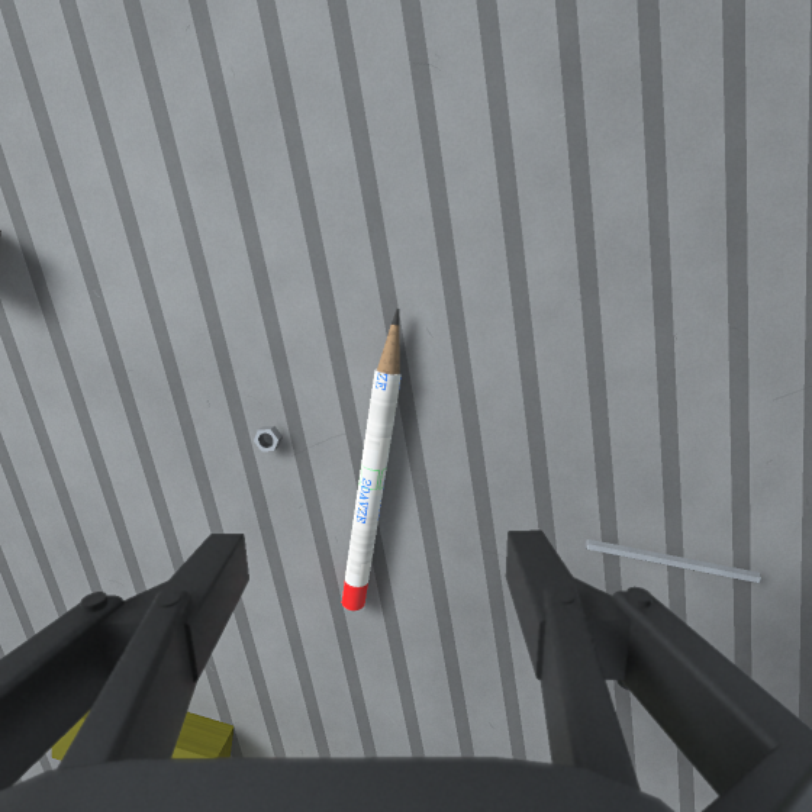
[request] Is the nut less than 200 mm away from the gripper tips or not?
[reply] yes
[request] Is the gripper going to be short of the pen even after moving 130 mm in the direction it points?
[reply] no
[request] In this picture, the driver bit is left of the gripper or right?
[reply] right
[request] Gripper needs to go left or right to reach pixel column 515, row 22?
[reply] right
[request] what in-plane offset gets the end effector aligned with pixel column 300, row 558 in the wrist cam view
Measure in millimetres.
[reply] 41 mm to the left and 57 mm down
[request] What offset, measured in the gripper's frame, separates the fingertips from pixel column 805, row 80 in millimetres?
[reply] 132 mm to the right, 128 mm up and 66 mm forward
